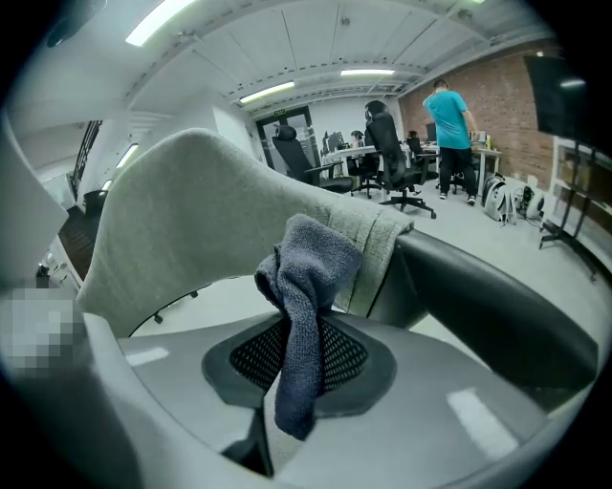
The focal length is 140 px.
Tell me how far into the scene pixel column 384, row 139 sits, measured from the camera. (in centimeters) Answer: Approximately 100.6 centimeters.
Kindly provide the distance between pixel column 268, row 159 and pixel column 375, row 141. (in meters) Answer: Approximately 3.944 meters.
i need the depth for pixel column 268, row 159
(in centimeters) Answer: Approximately 421.0 centimeters.
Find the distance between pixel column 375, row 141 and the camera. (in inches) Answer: Approximately 45.8 inches.
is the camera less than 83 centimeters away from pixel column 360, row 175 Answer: No.
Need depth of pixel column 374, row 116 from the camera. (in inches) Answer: Approximately 35.6 inches.
